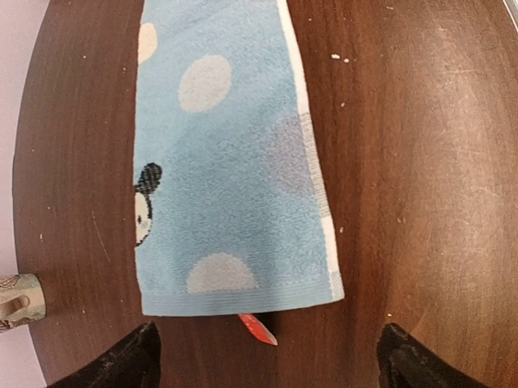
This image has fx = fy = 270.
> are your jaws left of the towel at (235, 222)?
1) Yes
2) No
2
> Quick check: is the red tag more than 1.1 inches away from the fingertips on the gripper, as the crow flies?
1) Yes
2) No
1
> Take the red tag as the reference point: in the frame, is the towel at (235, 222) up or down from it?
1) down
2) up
2
